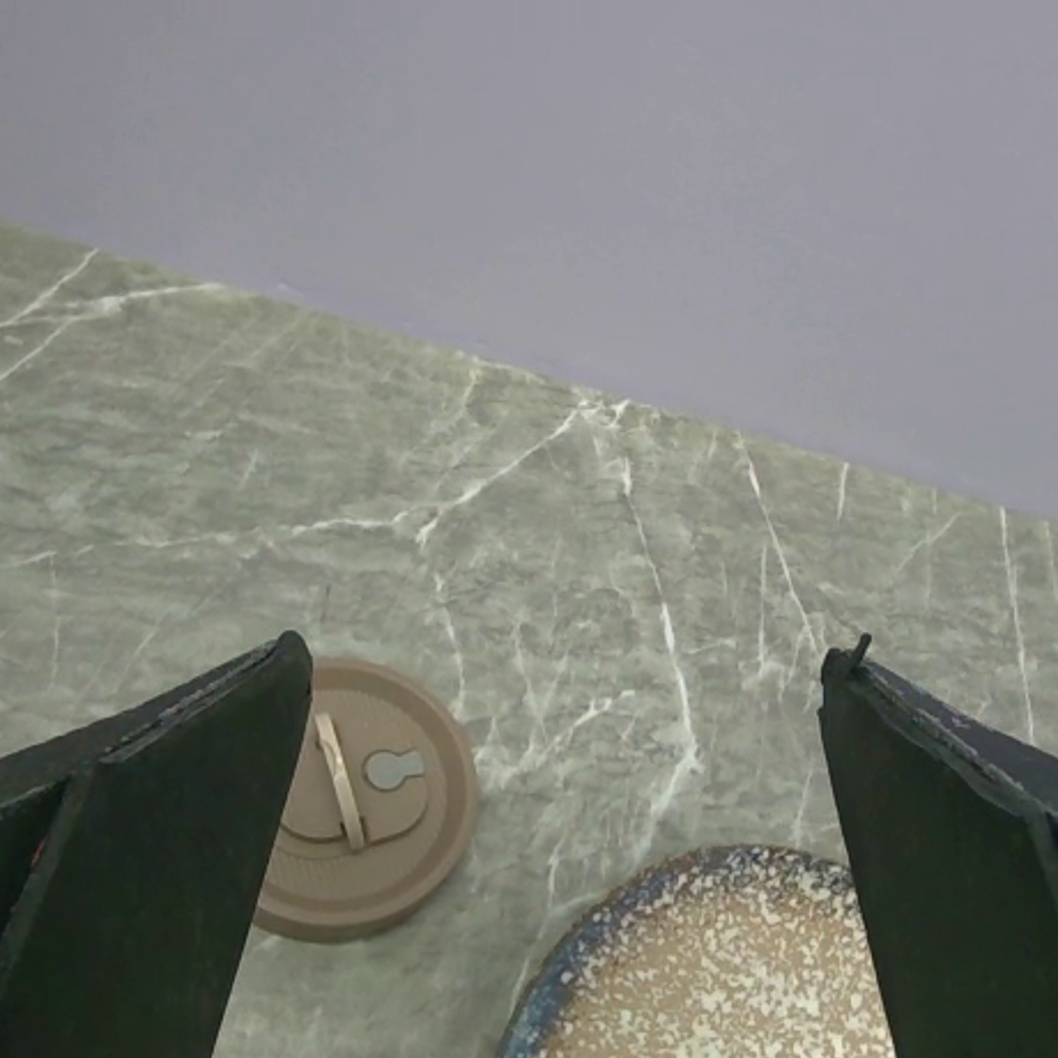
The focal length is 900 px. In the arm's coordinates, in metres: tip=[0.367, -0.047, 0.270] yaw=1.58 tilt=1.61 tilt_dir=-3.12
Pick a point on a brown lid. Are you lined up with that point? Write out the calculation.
Brown lid: pixel (382, 794)
Going straight down, the gripper lands at: (316, 1034)
Offset right in the picture ≈ 0.006 m
Offset up in the picture ≈ 0.087 m
Picture right, in the arm's axes = (cos(yaw), sin(yaw)) = (cos(1.58), sin(1.58)) = (-0.009, 1.000)
Picture up, in the arm's axes = (-sin(yaw), cos(yaw)) = (-1.000, -0.009)
Move = offset right × picture right + offset up × picture up = 0.006 × (-0.009, 1.000) + 0.087 × (-1.000, -0.009) = (-0.087, 0.005) m
Goal = tip + move = (0.367, -0.047) + (-0.087, 0.005) = (0.280, -0.042) m
Length of the move = √((-0.087)² + 0.005²) = 0.087 m
Lined up (within 0.02 m)? 0.087 ≥ 0.02, so no
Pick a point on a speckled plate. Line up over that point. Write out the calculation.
Speckled plate: pixel (716, 983)
Going straight down, the gripper lands at: (316, 1034)
Offset right in the picture ≈ 0.161 m
Offset up in the picture ≈ 0.035 m
Picture right, in the arm's axes = (cos(yaw), sin(yaw)) = (cos(1.58), sin(1.58)) = (-0.009, 1.000)
Picture up, in the arm's axes = (-sin(yaw), cos(yaw)) = (-1.000, -0.009)
Move = offset right × picture right + offset up × picture up = 0.161 × (-0.009, 1.000) + 0.035 × (-1.000, -0.009) = (-0.036, 0.161) m
Goal = tip + move = (0.367, -0.047) + (-0.036, 0.161) = (0.331, 0.114) m
Length of the move = √((-0.036)² + 0.161²) = 0.165 m
Lined up before the move (within 0.02 m)? 0.165 ≥ 0.02, so no
